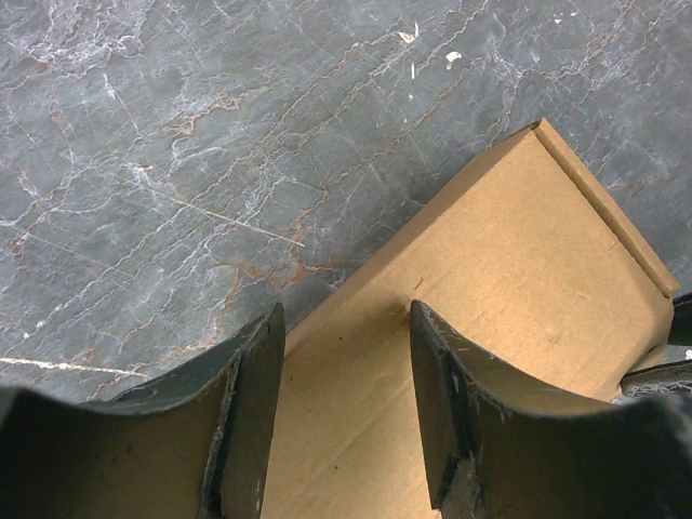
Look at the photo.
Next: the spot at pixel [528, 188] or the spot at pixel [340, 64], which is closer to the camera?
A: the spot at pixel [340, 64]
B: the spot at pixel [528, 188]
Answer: B
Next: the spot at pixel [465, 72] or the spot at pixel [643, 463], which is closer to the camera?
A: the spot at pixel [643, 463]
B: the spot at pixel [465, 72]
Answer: A
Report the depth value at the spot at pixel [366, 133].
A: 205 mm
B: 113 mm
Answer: A
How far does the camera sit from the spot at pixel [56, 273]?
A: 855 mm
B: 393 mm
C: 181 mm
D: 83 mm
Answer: C
